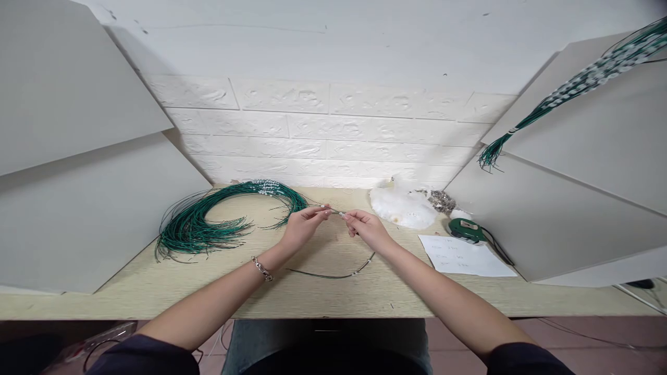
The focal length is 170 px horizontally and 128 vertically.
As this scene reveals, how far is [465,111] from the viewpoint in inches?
14.59

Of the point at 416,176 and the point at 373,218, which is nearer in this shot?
the point at 373,218

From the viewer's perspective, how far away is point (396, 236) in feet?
1.287

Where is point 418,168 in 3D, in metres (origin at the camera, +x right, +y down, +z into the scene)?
(0.264, -0.080, 0.505)

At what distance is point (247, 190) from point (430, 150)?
533mm

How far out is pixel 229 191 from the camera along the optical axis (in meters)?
0.476

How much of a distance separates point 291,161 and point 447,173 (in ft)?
1.587

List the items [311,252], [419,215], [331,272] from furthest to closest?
[419,215] > [311,252] > [331,272]

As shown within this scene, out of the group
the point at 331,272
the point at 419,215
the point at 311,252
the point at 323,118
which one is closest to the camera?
the point at 331,272

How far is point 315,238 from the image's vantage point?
1.220 ft

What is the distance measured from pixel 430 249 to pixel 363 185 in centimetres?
29.1

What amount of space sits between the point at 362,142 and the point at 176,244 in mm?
510

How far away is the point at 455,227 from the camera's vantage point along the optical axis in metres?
0.404

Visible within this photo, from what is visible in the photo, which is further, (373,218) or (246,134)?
(246,134)

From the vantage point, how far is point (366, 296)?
277mm

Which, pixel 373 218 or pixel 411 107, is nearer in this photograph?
pixel 373 218

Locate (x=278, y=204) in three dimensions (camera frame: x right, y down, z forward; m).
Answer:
(-0.143, 0.057, 0.446)

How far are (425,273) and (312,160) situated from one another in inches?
16.06

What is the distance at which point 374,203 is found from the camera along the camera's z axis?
0.457m

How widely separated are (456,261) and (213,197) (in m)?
0.612

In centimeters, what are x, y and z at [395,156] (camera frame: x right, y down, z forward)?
(18.2, -11.9, 46.8)

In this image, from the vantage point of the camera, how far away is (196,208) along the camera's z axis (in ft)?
1.378

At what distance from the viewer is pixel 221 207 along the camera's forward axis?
0.441 metres
